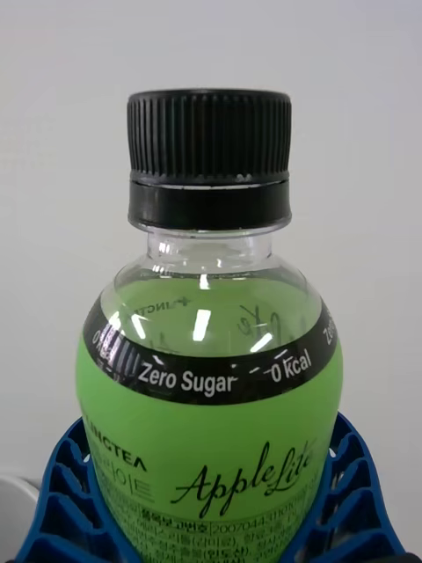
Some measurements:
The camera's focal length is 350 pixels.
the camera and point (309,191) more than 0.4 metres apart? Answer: No
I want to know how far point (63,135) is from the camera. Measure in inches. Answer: Maybe 9.0 inches.
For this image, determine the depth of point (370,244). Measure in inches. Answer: Around 9.3 inches.
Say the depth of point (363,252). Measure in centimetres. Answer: Looks like 23.7 centimetres.
